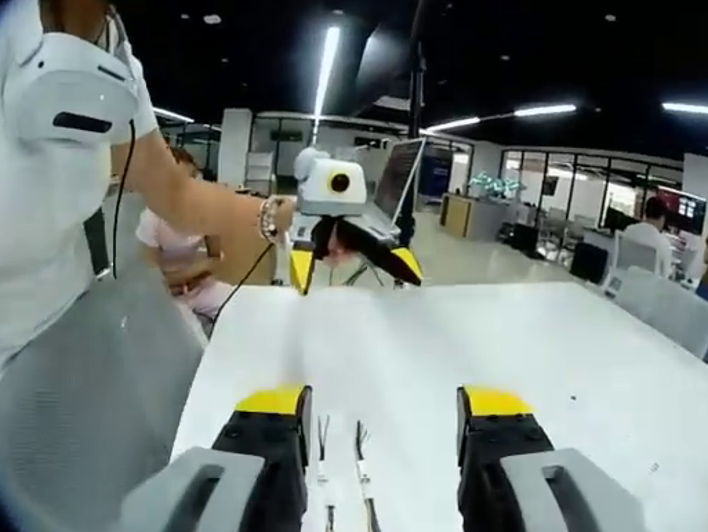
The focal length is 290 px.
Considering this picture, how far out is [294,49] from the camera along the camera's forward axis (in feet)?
9.91

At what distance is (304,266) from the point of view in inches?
10.66

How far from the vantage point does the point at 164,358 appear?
33.7cm

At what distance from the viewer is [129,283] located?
314 mm

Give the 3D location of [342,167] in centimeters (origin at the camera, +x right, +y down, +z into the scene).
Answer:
(-1.3, -11.0, 31.7)

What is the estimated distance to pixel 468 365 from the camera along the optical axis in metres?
0.46

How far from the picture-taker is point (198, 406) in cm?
31.7

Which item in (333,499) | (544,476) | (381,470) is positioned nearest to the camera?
(544,476)

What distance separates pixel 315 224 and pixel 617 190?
5620 mm

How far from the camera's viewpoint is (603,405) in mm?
314

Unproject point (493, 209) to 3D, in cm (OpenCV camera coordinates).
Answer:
(252.4, -103.6, 483.3)

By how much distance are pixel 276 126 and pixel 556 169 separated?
5617 millimetres

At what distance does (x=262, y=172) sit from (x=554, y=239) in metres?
5.66

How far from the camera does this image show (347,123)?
5.19m

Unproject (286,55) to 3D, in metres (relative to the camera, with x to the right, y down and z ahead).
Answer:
(-1.002, -2.883, 3.211)

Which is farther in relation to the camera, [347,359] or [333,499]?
[347,359]

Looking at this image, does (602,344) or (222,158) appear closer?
(602,344)

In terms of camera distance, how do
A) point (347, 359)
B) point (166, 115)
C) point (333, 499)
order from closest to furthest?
1. point (333, 499)
2. point (347, 359)
3. point (166, 115)

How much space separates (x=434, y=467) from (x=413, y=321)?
0.36 m

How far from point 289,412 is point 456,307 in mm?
650

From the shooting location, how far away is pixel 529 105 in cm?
364.4

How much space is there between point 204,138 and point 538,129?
6824 millimetres
